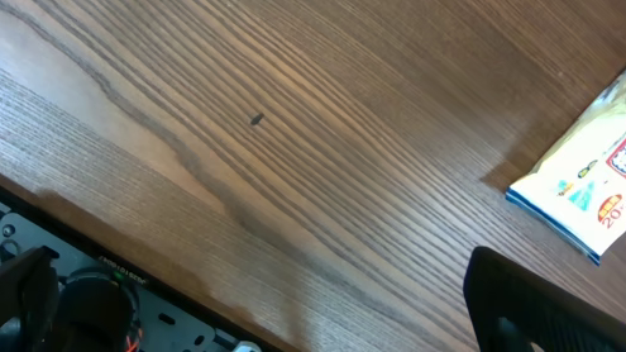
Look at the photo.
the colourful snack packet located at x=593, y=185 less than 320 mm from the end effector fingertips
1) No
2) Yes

1

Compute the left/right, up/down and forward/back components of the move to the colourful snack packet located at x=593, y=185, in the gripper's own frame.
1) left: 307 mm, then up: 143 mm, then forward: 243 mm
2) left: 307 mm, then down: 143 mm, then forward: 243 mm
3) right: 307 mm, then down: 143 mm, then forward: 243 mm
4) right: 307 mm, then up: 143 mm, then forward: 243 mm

3

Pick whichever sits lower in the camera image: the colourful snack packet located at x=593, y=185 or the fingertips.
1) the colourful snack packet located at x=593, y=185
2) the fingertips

2

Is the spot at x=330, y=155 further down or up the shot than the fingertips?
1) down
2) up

2

